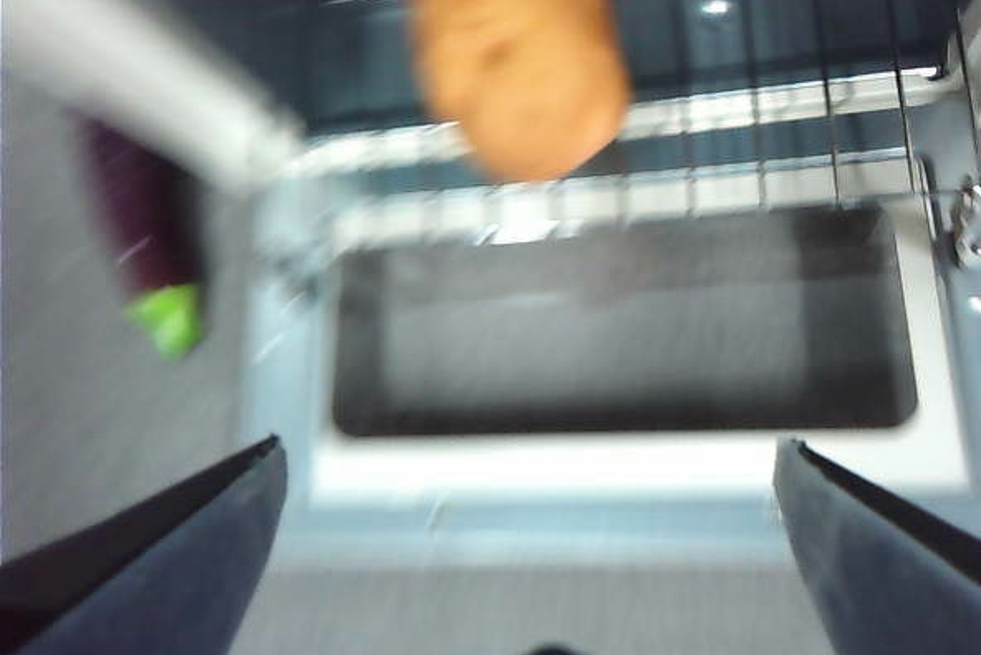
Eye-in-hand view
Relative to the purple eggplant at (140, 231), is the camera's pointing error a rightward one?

yes

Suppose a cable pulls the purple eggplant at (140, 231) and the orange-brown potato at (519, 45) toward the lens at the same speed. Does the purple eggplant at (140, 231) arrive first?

no

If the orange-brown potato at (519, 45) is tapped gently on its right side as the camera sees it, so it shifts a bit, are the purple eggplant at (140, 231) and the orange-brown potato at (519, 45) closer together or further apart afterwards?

closer together

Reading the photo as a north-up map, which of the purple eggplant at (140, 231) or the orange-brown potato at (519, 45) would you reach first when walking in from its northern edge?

the orange-brown potato

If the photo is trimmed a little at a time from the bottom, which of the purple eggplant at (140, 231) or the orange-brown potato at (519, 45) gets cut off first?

the purple eggplant

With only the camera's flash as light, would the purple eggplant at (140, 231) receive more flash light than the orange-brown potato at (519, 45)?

no

